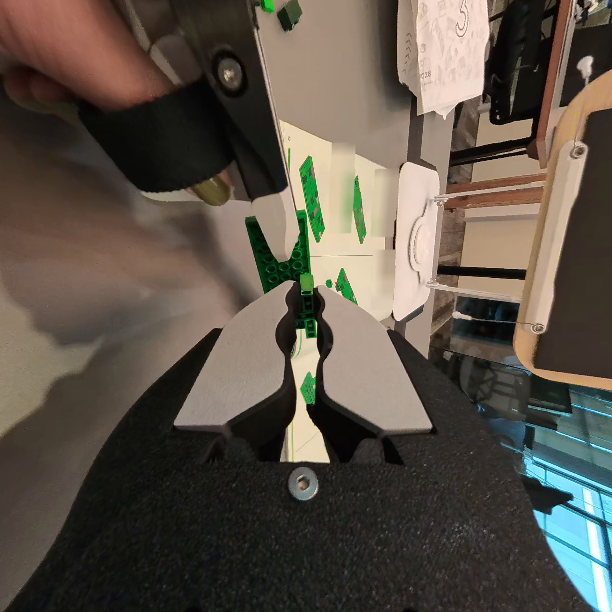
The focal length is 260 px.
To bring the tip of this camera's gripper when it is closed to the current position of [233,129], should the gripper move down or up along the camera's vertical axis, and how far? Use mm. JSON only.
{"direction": "up", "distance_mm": 42}

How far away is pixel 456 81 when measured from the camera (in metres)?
0.306

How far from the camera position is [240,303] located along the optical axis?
0.620 ft

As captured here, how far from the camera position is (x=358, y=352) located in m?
0.085

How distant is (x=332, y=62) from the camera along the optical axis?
0.715 ft

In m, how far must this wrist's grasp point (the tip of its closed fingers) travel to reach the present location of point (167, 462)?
0.102

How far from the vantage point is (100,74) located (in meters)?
0.063

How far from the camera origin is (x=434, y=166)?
0.425 metres

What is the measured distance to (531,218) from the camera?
2851 mm

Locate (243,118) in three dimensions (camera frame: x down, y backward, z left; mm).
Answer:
(-50, -68, 17)

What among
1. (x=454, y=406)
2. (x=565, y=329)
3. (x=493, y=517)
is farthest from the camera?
(x=565, y=329)

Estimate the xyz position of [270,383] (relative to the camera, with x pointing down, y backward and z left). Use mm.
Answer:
(22, -74, 10)

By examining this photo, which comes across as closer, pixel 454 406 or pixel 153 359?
pixel 454 406

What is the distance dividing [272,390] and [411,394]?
0.039 metres

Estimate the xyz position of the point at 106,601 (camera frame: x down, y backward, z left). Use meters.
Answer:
(0.042, -0.037, 0.028)

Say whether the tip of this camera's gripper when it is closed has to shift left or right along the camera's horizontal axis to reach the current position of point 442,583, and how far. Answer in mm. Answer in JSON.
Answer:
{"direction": "right", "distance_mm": 20}

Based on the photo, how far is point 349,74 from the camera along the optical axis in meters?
0.236

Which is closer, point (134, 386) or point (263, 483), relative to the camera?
point (263, 483)

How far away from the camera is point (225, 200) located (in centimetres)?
10.5

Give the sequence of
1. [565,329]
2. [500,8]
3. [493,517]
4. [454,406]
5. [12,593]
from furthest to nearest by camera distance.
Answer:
[500,8], [565,329], [12,593], [454,406], [493,517]

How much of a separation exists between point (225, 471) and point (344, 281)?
22.7 cm

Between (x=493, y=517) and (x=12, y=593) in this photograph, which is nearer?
(x=493, y=517)

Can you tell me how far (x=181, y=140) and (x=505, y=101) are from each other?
2.508 m

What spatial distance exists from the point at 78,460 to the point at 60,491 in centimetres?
1.5

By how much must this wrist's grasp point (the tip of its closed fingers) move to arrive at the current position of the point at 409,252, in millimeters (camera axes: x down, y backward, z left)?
(-72, -249, -158)

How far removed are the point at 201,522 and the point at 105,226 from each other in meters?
0.136

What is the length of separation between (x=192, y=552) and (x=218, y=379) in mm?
39
